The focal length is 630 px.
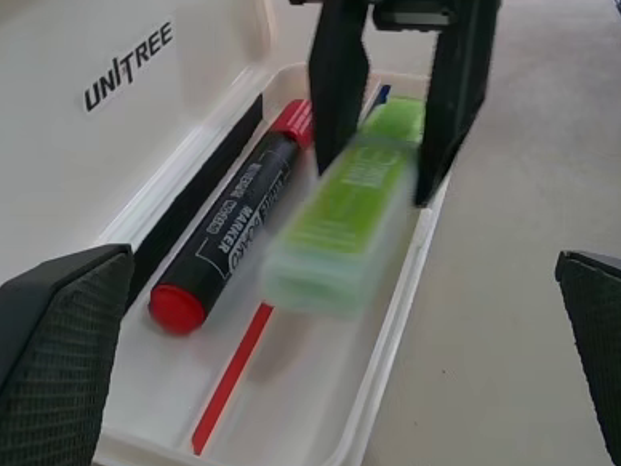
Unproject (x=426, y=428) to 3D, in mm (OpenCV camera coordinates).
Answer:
(31, 52, 171)

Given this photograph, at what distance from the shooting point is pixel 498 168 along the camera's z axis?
25.5 centimetres

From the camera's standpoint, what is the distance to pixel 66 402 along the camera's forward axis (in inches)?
2.93

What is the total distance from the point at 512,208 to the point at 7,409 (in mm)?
204

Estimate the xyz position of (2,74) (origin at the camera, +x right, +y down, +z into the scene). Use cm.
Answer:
(-7.5, -3.8, 15.1)

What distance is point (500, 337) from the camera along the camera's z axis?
191 mm

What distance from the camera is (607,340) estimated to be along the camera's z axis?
8.8 centimetres

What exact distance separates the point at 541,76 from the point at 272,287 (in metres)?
0.214

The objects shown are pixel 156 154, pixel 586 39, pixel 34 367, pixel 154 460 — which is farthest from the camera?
pixel 586 39

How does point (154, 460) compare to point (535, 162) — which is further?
point (535, 162)

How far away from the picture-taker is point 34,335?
6.7cm

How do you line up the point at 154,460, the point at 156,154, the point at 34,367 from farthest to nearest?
the point at 156,154 > the point at 154,460 > the point at 34,367

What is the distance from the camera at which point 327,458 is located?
0.151 meters

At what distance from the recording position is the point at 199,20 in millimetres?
219

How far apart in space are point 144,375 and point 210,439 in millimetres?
28

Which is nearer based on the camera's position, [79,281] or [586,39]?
[79,281]

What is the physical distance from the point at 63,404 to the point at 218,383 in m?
0.101

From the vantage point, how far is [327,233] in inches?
6.58

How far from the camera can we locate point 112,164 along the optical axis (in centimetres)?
19.7

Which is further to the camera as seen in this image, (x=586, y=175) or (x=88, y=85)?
(x=586, y=175)

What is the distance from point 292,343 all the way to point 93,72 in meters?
0.098

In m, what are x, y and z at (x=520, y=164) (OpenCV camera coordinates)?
(0.085, -0.028, 0.257)

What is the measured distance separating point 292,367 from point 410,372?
0.035 meters
